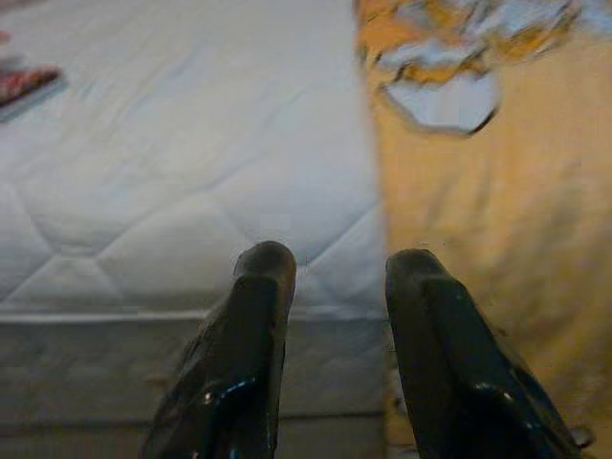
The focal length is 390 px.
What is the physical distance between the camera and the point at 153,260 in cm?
36.5

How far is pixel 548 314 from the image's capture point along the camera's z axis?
348 millimetres

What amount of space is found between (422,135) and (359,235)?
0.13 m

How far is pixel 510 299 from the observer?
34.1 centimetres

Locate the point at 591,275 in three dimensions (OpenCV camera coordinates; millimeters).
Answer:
(244, 40, 335)

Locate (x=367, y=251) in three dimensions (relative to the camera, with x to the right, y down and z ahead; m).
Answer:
(0.052, 0.020, 0.349)

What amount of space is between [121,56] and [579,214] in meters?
0.68

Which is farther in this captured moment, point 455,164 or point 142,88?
point 142,88

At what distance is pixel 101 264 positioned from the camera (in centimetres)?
36.8

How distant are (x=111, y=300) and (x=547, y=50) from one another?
62.6 cm

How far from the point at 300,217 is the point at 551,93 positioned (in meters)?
0.33

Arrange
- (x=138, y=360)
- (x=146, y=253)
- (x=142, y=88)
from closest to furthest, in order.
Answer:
1. (x=146, y=253)
2. (x=138, y=360)
3. (x=142, y=88)

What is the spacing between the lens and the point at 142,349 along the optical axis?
0.42 m

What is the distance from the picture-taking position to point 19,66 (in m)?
0.60

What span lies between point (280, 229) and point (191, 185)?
10.2cm

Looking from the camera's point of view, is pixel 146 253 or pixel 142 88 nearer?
pixel 146 253

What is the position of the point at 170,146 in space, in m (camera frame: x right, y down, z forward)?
(-0.152, -0.090, 0.428)

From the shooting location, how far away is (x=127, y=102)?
0.51 meters

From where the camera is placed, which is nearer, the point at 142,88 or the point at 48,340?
the point at 48,340

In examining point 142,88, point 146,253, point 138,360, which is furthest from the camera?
point 142,88

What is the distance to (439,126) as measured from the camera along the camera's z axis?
402 millimetres

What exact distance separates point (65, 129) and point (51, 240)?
0.542 ft

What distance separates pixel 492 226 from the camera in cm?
33.4
